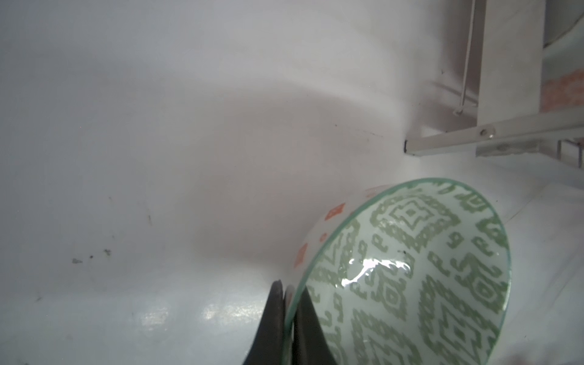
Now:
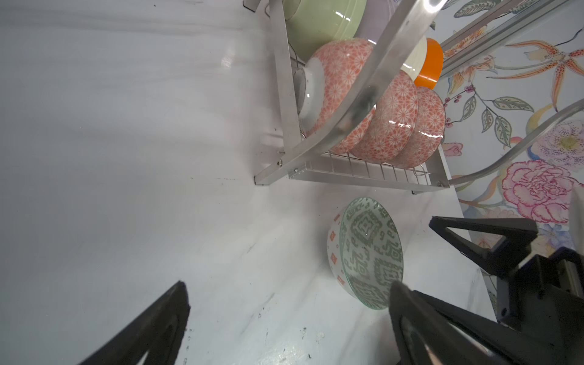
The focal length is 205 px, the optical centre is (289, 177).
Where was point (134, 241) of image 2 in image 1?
[272, 192]
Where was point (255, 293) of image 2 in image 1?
hidden
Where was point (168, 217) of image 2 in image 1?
[307, 172]
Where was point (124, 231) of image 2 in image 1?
[264, 178]
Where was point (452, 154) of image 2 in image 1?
out of view
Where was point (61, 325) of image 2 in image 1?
[207, 265]
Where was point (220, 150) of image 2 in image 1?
[373, 92]
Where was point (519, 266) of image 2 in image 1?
out of view
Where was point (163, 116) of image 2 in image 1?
[315, 33]
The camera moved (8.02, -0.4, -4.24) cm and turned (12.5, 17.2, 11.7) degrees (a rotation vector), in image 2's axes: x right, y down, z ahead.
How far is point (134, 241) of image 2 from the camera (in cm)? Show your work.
Match in image 1: (272, 192)
Lens distortion: small
Without the rotation = (272, 192) rotated by (-12.5, -17.2, -11.7) degrees = (213, 252)
Disparity in x = 213 - 134 = 79 px
Pixels from centre = 213 - 289 = -76 px
Depth = (focal length * move right - pixels from centre * move ahead) / disparity = (205 * 8.02 - (-76) * (-4.24)) / 79 = (1644.1 - 322.24) / 79 = 1321.86 / 79 = 16.7 cm
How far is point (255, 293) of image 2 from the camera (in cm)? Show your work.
Match in image 1: hidden, so can't triangulate
Depth by eye: about 20.9 cm
